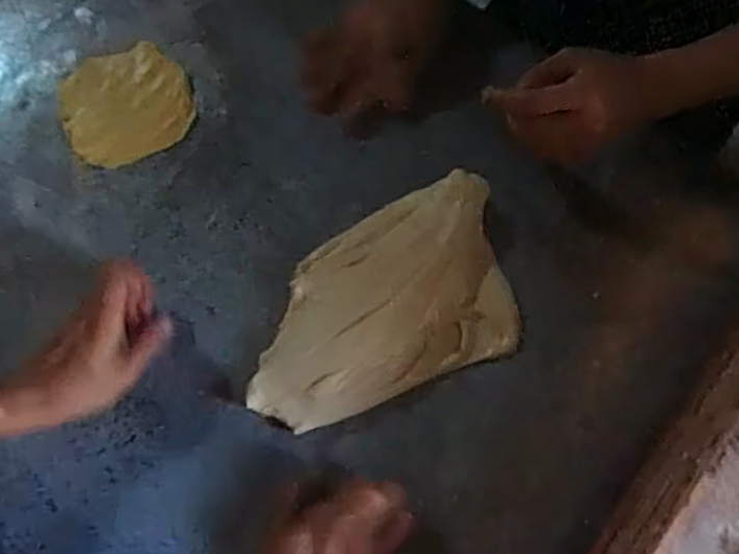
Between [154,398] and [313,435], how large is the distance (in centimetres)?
13.2

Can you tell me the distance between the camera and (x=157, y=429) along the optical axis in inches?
22.31

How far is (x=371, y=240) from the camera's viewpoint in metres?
0.595

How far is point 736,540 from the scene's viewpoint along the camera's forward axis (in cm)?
41.9

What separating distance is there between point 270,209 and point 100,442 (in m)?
0.241

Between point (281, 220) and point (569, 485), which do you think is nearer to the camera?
point (569, 485)

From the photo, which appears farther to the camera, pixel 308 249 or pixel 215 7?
pixel 215 7

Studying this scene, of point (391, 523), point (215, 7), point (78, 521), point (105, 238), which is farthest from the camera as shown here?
point (215, 7)

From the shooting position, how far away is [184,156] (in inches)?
26.05

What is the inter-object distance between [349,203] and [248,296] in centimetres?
12.1

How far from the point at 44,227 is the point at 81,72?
15.8 cm

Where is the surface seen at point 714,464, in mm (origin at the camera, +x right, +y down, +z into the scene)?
(209, 114, 437)

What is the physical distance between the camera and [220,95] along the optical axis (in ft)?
2.229

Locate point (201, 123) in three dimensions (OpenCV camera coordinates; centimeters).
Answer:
(-15.9, -14.5, 67.2)

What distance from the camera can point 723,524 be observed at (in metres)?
0.422

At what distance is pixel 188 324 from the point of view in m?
0.588

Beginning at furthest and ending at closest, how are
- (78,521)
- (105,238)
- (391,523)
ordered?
(105,238)
(78,521)
(391,523)

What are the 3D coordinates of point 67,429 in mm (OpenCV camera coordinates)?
(-240, 121, 563)

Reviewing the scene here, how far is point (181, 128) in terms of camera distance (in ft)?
2.193

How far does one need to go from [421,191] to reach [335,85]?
0.148 meters

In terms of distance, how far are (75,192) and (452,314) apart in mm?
355

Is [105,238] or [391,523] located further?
[105,238]

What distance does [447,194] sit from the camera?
60.3 centimetres
